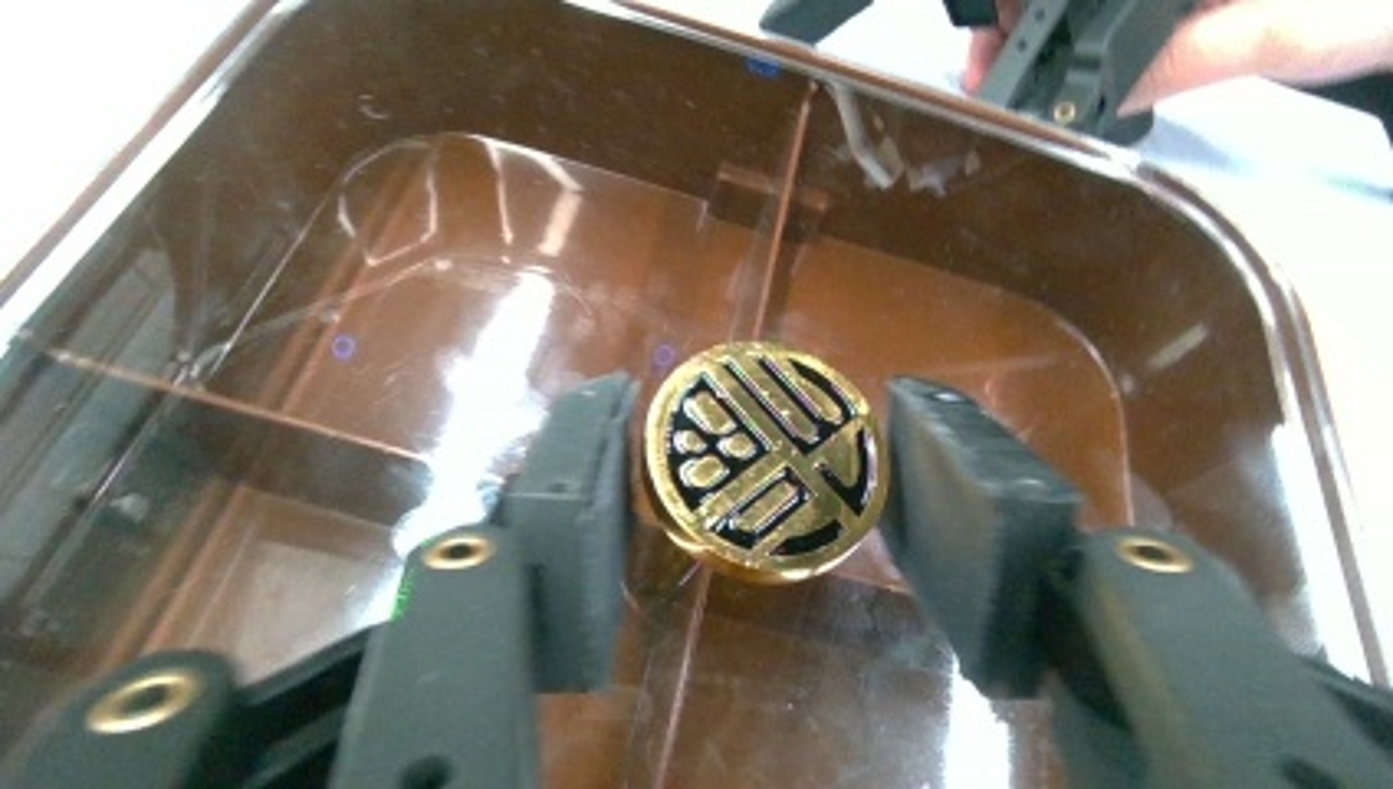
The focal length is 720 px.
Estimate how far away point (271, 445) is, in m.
0.14
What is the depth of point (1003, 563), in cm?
7.3
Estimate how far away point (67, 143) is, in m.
0.20
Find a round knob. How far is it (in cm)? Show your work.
Position in the image: (763, 458)
Endpoints: (645, 461), (882, 461)
Span in the image = 882 − 645 = 237 px
Actual span ≈ 3.1 cm
Distance from the camera = focal length × actual span / span in the image = 720 × 3.1 / 237 = 9.4 cm
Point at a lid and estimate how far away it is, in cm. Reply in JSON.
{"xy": [412, 330], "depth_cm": 18.8}
